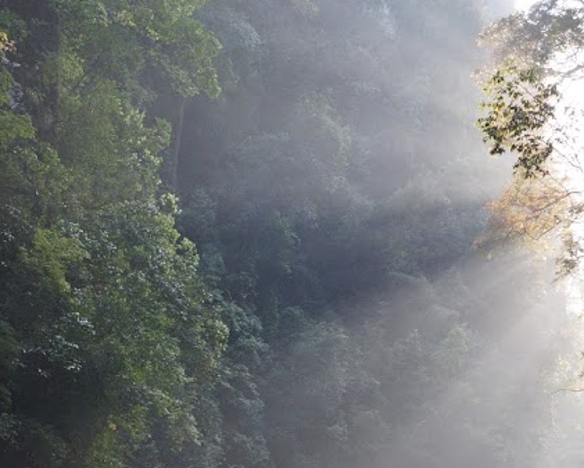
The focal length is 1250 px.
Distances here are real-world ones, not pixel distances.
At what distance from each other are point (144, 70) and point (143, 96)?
4980mm

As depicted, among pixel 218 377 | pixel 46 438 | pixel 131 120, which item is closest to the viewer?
pixel 46 438

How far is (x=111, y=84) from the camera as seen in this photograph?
3738 centimetres

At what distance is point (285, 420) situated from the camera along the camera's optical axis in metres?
52.7

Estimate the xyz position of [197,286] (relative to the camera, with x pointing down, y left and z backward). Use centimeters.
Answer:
(149, 266, -3526)

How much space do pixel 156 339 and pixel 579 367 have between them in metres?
47.0

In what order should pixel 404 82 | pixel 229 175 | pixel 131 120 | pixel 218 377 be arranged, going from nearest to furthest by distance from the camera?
1. pixel 131 120
2. pixel 218 377
3. pixel 229 175
4. pixel 404 82

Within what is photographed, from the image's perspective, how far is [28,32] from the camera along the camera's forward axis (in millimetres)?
33469

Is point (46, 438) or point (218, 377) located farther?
point (218, 377)

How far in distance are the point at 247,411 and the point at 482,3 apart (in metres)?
40.0

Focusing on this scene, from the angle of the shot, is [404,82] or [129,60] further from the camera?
[404,82]

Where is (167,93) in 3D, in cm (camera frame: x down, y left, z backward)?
(-591, 527, -5321)

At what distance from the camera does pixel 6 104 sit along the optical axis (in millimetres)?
31383

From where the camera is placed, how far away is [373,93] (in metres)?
65.4

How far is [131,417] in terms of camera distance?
31927 millimetres

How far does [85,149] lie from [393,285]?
91.1ft

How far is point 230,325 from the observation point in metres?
48.9

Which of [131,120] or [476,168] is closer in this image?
[131,120]

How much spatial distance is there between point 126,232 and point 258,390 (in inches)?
768

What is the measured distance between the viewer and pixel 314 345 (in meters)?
53.6

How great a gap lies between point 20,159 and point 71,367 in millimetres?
5784

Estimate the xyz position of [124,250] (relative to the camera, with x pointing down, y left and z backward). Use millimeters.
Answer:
(442, 4388, -32761)

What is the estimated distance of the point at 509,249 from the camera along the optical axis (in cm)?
3456
